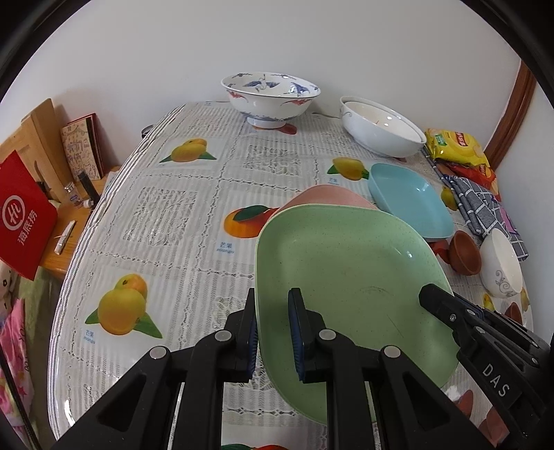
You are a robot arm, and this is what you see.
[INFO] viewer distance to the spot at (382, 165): 11.3 in
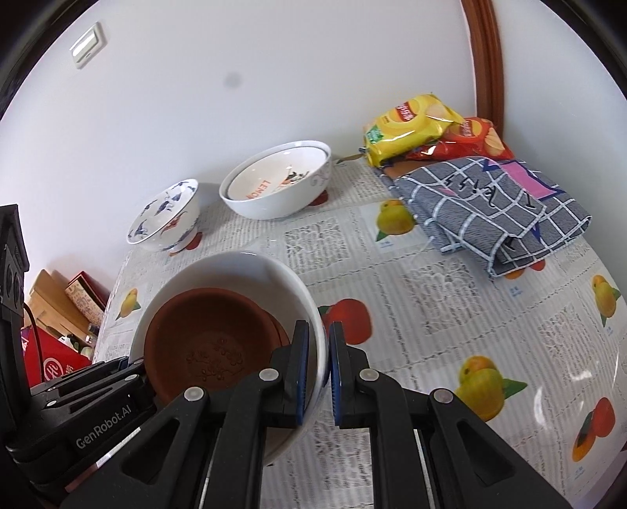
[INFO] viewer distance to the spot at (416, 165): 14.9 in
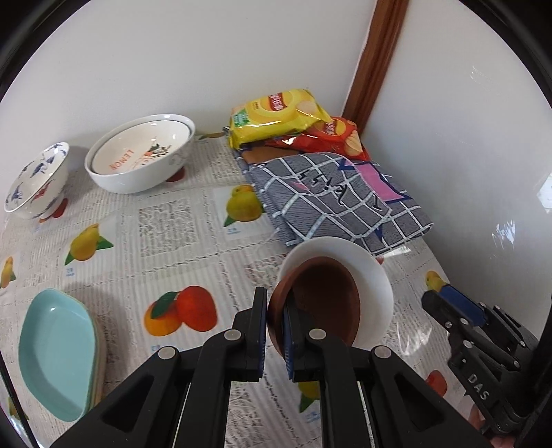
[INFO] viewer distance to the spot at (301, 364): 2.6 in
